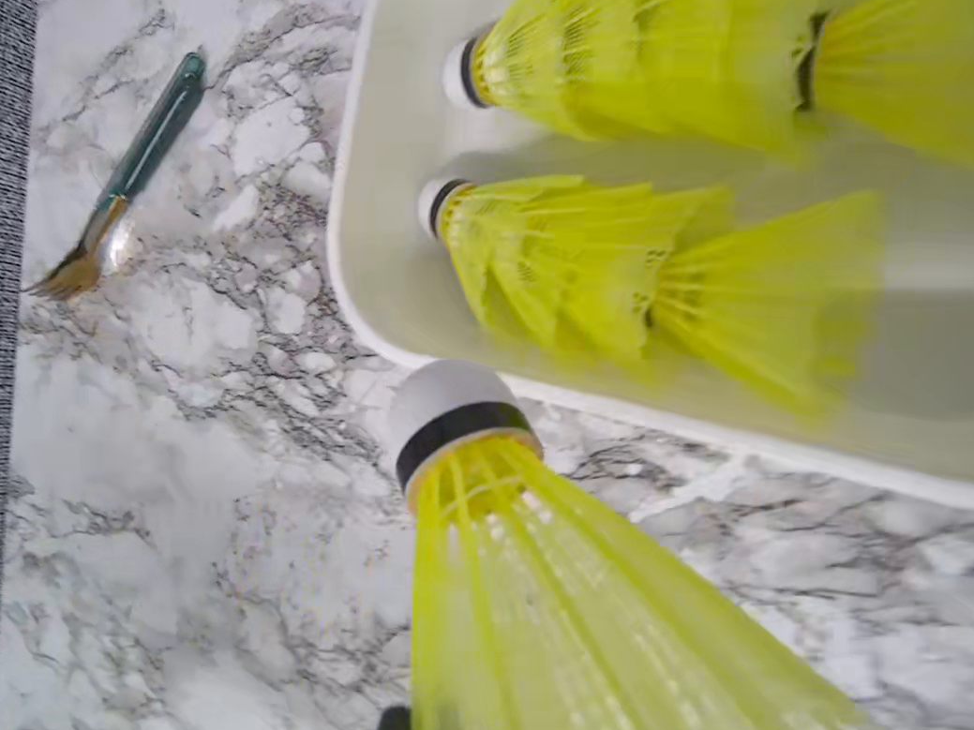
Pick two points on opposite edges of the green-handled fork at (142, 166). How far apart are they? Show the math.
Physical size ≈ 18.4 cm
Endpoints: (55, 297), (205, 73)
Size in the image = √((205 − 55)² + (297 − 73)²) = 270 px
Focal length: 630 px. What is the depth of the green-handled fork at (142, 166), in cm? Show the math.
Distance = focal length × physical size ÷ size in the image = 630 × 18.4 ÷ 270 = 42.9 cm
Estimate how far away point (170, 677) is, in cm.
39.1
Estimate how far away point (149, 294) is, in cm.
41.2
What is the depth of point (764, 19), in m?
0.182
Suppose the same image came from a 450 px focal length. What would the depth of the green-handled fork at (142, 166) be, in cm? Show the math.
Distance = focal length × physical size ÷ size in the image = 450 × 18.4 ÷ 270 = 30.7 cm
